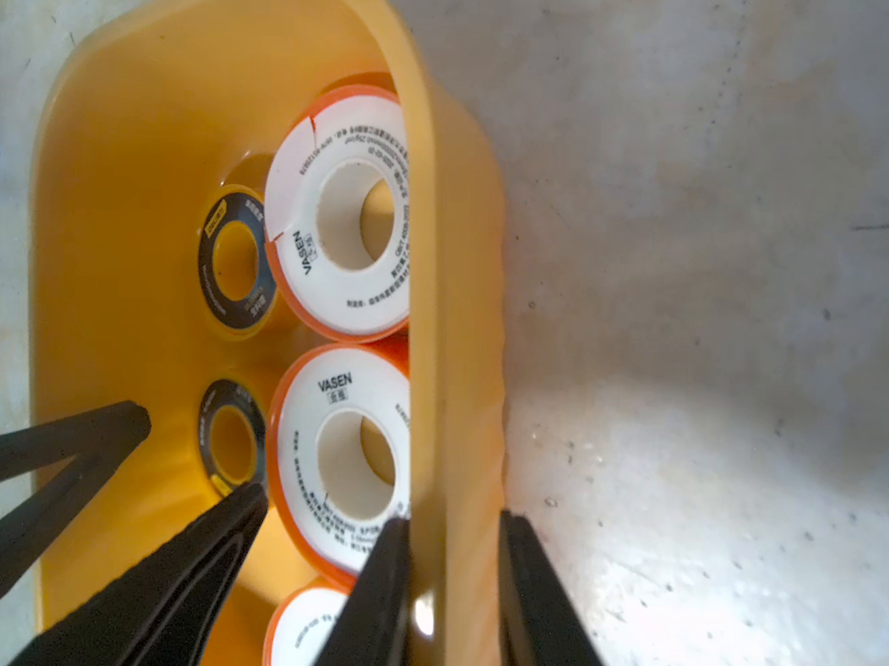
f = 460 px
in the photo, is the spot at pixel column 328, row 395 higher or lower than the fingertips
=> In the photo, the spot at pixel column 328, row 395 appears higher than the fingertips.
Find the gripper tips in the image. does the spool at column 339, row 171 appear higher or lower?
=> In the image, the spool at column 339, row 171 appears higher than the gripper tips.
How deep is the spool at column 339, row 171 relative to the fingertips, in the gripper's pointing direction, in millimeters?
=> 77 millimeters ahead.
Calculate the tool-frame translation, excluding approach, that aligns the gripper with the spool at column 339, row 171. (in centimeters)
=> Go 3.2 centimeters left and 5.4 centimeters up.
